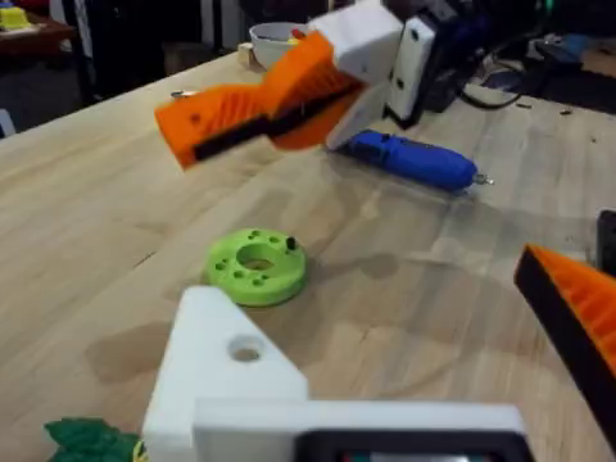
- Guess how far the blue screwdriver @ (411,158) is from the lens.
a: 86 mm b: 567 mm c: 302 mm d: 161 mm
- b
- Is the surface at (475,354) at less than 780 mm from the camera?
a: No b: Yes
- b
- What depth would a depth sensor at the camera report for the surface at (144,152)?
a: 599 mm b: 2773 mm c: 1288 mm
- a
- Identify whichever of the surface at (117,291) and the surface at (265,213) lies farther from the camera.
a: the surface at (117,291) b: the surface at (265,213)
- b
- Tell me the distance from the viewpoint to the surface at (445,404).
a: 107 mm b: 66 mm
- a
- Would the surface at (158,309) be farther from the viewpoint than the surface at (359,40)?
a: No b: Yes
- b
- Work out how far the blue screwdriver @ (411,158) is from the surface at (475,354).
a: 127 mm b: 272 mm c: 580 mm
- b
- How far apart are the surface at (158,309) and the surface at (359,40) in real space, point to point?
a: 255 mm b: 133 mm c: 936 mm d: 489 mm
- a
